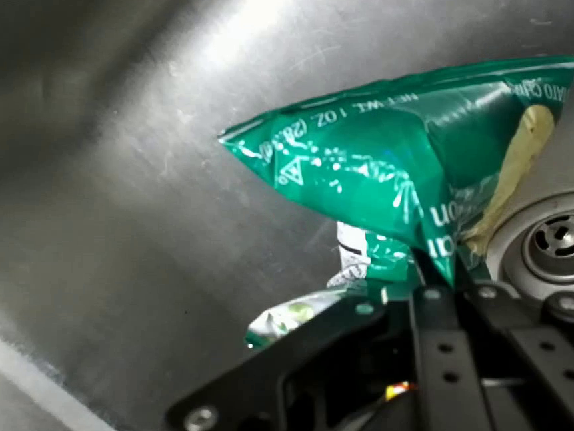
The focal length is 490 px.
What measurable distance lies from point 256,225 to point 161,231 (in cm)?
5.3

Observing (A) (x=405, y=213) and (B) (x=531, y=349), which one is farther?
(A) (x=405, y=213)

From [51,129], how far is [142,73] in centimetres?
5.1

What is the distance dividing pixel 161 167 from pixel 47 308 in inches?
3.53

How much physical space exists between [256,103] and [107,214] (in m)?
0.098

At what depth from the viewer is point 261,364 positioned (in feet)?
0.333

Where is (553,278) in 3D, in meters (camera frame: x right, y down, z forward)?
(0.163, 0.038, 0.282)

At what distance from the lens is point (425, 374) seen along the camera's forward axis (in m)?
0.087

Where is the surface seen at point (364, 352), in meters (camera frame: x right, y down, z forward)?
(0.019, 0.033, 0.116)

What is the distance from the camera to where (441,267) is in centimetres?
12.4

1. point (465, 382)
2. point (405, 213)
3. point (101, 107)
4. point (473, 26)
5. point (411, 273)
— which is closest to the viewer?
point (465, 382)

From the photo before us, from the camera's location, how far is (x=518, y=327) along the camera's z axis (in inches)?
3.92

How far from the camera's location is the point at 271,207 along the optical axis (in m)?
0.289

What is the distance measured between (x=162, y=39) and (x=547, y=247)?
0.240m

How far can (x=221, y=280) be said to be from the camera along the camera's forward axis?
303mm

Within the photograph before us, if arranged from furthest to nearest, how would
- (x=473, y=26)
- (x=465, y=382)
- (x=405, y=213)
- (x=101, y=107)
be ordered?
(x=101, y=107), (x=473, y=26), (x=405, y=213), (x=465, y=382)

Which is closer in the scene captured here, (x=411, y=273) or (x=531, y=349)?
(x=531, y=349)

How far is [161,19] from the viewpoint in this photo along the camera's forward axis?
24.2 cm

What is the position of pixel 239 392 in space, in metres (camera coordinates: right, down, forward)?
(-0.009, 0.034, 0.094)

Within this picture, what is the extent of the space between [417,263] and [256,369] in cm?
6.6

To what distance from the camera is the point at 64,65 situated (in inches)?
9.62

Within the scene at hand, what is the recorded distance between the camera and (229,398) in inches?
3.64

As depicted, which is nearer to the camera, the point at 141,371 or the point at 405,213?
the point at 405,213
